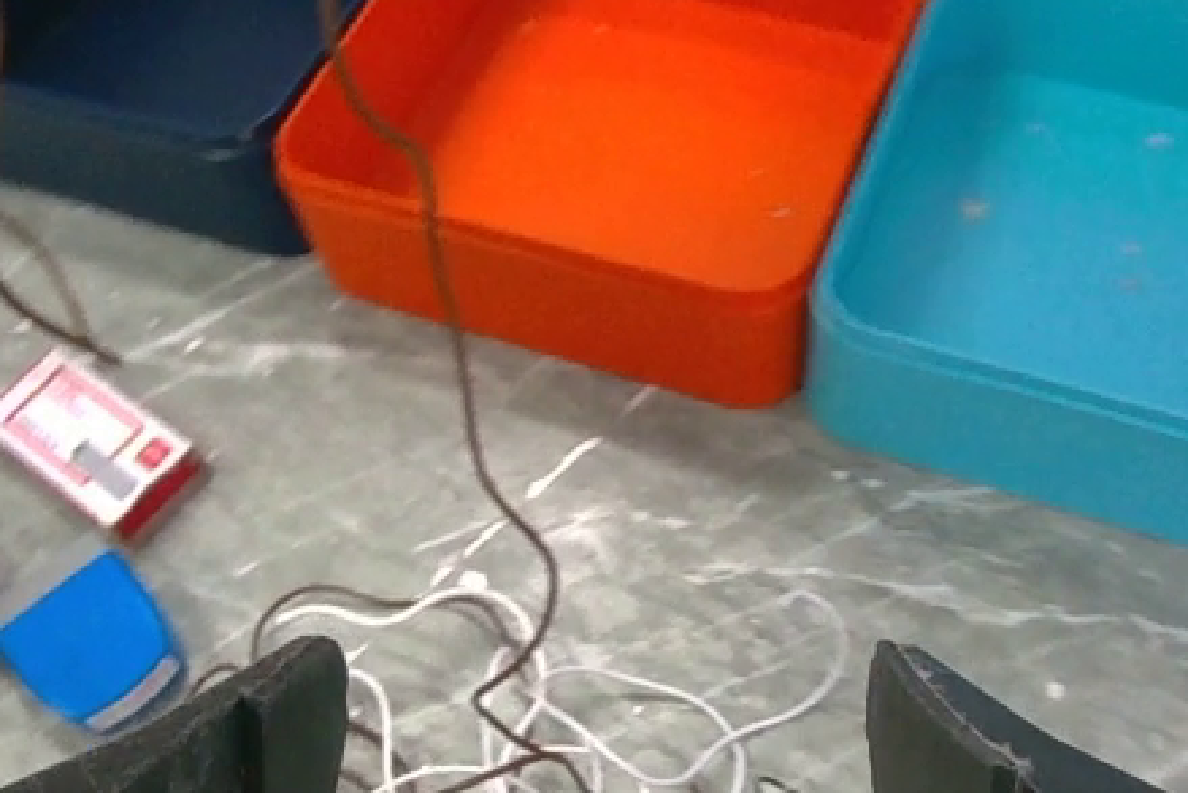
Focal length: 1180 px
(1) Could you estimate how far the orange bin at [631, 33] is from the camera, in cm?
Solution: It's 47.9cm away.
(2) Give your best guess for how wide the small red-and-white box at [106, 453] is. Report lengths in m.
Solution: That'd be about 0.038m.
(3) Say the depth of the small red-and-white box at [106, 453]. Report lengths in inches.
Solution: I'd say 15.0in.
